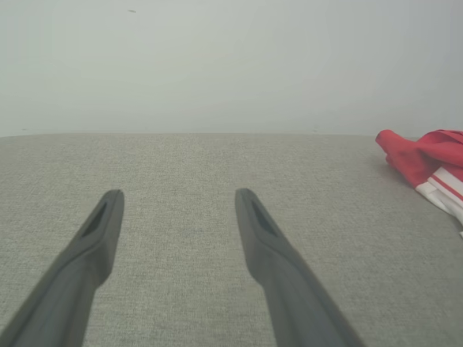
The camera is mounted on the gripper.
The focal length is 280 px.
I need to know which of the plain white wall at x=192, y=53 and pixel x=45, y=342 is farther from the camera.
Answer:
the plain white wall at x=192, y=53
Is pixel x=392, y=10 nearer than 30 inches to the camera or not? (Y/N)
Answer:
Y
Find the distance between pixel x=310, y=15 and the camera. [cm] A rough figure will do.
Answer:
53 centimetres
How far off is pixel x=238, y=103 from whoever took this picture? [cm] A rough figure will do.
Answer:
60 centimetres
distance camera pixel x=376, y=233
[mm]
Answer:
271 millimetres
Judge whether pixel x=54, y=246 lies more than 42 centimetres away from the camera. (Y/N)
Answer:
N
